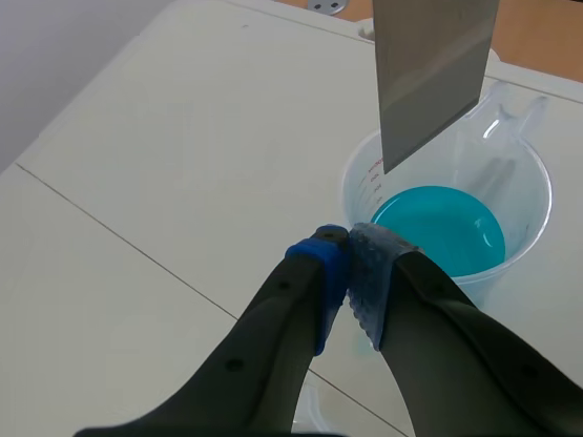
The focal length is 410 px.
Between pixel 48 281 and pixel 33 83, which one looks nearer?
pixel 48 281

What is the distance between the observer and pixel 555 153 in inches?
10.72

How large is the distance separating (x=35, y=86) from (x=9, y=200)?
223 millimetres

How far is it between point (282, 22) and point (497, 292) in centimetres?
33.0

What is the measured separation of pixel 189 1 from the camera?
1.561 ft

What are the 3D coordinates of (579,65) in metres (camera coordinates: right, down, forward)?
(0.392, -0.209, 0.545)

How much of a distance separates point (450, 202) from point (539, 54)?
18.50 inches

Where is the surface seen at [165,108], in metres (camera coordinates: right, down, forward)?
(-0.117, -0.102, 0.391)

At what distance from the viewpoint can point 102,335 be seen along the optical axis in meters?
0.29

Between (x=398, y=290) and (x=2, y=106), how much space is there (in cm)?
57.9

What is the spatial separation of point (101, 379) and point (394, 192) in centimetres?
23.0

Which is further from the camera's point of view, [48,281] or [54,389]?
[48,281]

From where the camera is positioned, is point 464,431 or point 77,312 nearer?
point 464,431

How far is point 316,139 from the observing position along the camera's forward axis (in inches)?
12.99

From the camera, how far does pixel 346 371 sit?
0.786 feet

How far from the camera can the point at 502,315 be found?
0.23 m

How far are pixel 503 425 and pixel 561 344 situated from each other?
198 millimetres

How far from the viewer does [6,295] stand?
1.088 ft

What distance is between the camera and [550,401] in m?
0.06

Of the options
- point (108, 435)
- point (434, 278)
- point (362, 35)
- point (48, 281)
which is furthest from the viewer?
point (362, 35)

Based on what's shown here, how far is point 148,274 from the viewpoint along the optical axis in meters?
0.31

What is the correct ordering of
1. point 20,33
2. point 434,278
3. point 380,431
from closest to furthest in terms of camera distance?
point 434,278, point 380,431, point 20,33

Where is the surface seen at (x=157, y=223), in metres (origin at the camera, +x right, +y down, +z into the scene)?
(-0.105, 0.004, 0.328)
